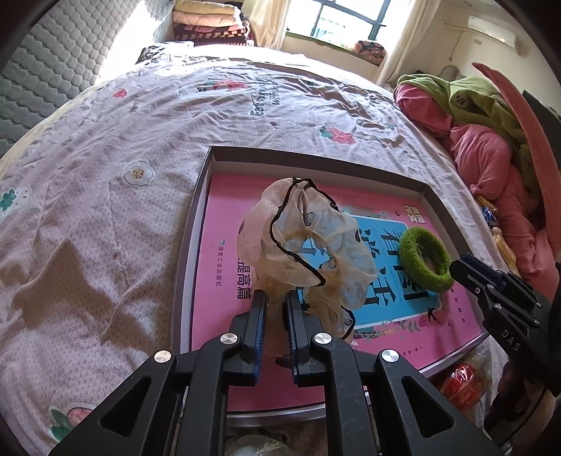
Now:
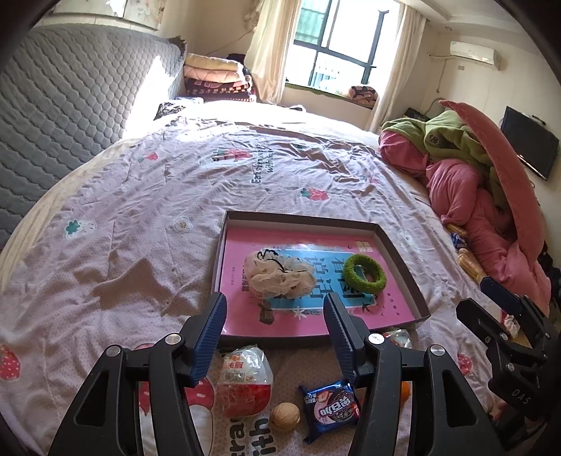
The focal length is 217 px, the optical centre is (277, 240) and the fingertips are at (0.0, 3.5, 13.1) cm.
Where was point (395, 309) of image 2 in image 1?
[460, 314]
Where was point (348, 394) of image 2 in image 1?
out of view
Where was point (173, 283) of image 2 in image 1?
[114, 283]
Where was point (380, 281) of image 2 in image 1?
[448, 273]
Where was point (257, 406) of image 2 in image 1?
out of view
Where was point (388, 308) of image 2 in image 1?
[454, 313]
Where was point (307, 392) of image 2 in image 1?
out of view
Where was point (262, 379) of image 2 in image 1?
out of view
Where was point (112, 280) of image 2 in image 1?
[33, 280]
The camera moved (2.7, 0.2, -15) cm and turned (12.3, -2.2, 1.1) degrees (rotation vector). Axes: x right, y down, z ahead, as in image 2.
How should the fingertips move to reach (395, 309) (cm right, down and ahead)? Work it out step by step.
Same point in image 1: (460, 314)
Lens distortion: too large to triangulate
Estimated depth ≈ 28.6 cm
Right of the camera ≈ 18.2 cm
Down from the camera ≈ 10.6 cm
Offset = (right, down, depth) - fingertips = (18.2, 10.6, 28.6) - (0.0, 3.5, 13.1) = (18.2, 7.1, 15.5) cm
Would the fingertips close on that exact spot? no
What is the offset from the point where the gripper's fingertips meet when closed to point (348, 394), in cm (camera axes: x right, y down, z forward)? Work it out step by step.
Same point in image 1: out of view, so can't triangulate
Estimated depth ≈ 17.9 cm
Right of the camera ≈ 7.6 cm
Down from the camera ≈ 16.3 cm
Offset = (right, down, depth) - fingertips = (7.6, 16.3, 17.9) - (0.0, 3.5, 13.1) = (7.6, 12.8, 4.8) cm
Would the fingertips close on that exact spot? no
